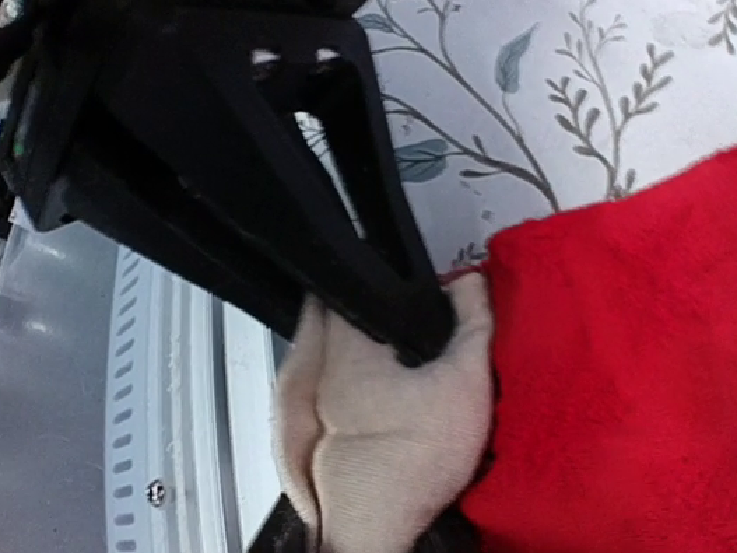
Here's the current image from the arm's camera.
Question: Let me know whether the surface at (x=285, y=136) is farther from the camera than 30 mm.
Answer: Yes

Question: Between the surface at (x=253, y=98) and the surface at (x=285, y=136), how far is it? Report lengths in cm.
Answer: Best guess: 0.8 cm.

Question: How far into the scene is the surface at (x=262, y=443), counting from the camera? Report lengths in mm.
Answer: Approximately 133 mm.

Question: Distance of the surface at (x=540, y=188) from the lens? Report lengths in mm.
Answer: That's 110 mm.

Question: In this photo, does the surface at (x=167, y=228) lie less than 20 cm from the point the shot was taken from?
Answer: Yes

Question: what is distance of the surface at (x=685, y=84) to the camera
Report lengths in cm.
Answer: The camera is 9.4 cm from the surface at (x=685, y=84).

